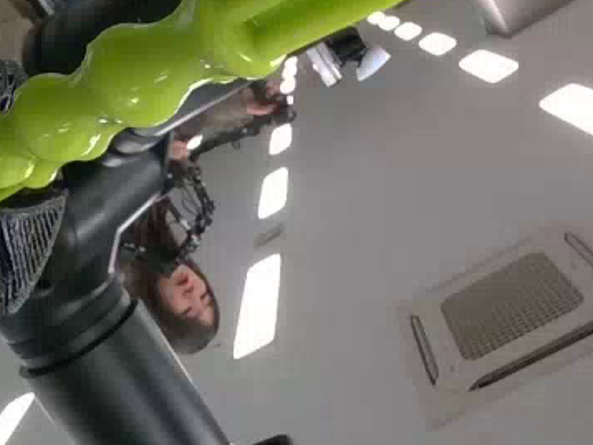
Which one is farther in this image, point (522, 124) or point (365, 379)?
point (522, 124)

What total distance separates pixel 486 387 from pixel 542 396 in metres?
0.230

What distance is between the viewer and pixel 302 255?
4.168 m

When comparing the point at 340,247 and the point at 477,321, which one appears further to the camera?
the point at 340,247

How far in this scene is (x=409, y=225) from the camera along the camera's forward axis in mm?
3750

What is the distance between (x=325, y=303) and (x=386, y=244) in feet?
1.641

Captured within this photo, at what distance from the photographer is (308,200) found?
479.6cm

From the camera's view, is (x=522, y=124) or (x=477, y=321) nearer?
(x=477, y=321)

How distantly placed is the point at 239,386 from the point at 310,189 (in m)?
1.937

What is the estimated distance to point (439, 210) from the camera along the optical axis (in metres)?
3.716

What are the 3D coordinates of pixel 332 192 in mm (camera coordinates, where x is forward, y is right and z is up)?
(4711, 254, 219)

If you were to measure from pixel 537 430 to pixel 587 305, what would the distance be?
0.593m

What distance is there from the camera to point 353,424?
2.724 metres

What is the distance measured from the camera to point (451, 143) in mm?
4311

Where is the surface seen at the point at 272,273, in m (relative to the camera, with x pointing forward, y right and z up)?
(4.181, -0.156, -0.324)

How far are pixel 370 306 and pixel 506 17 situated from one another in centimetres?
332.1

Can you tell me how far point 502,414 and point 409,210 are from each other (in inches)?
67.48

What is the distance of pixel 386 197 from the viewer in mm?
4177

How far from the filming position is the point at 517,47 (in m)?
5.029

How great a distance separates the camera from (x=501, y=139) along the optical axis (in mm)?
3978

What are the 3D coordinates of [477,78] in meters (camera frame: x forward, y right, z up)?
(4.905, 1.370, 1.093)
